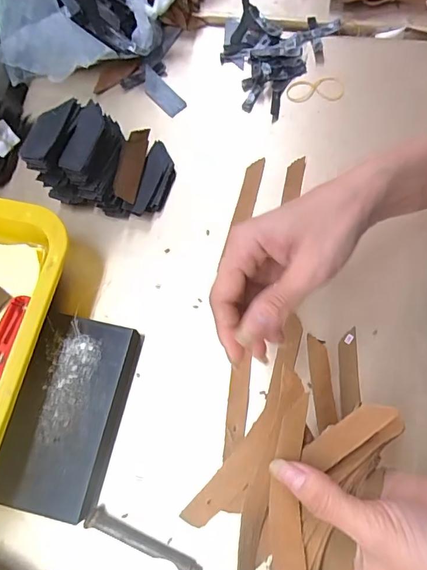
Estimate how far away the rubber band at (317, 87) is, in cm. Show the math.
Opposite edges: (286, 92), (343, 88)
Real size ~ 6.0 cm
Size in pixels = sqrt((343 - 286)**2 + (92 - 88)**2) = 57 px
Focal length ~ 400 px
Depth = focal length * real size / size in pixels = 400 * 6.0 / 57 = 42.1 cm
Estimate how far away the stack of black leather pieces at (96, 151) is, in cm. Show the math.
Opposite edges: (30, 128), (165, 204)
Real size ~ 14.5 cm
Size in pixels = sqrt((165 - 30)**2 + (204 - 128)**2) = 155 px
Depth = focal length * real size / size in pixels = 400 * 14.5 / 155 = 37.4 cm
